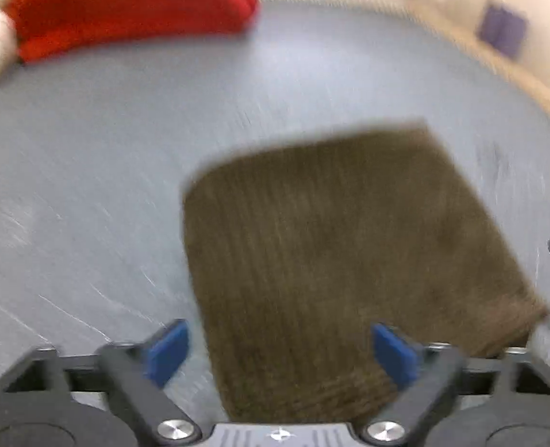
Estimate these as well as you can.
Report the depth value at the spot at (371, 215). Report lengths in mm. Approx. 272 millimetres.
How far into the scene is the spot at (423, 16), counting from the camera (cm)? Approx. 124.3 centimetres.
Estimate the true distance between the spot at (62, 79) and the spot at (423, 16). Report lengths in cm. Approx. 138.9 centimetres.
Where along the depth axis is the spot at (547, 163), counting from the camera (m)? Approx. 0.555 metres.
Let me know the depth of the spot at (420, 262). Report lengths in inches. Approx. 10.1 inches.
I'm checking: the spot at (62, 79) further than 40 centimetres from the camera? Yes.
